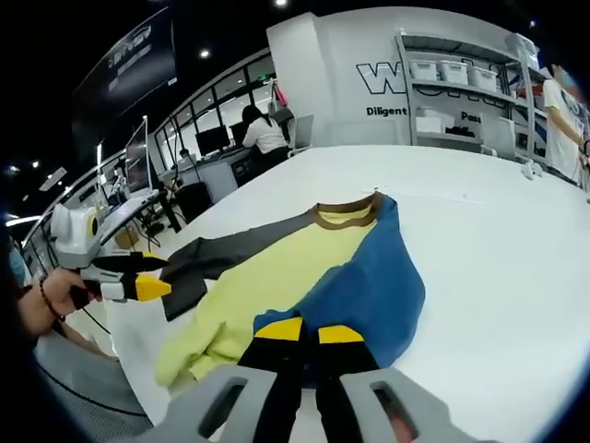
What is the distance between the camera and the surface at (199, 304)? 23.4 cm or so.
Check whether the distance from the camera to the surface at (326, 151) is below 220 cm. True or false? True
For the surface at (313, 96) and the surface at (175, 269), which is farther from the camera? The surface at (313, 96).
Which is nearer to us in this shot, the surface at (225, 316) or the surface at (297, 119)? Going with the surface at (225, 316).
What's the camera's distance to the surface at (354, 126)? Approximately 99.9 cm.
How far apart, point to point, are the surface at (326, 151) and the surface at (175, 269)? About 84.3 cm.
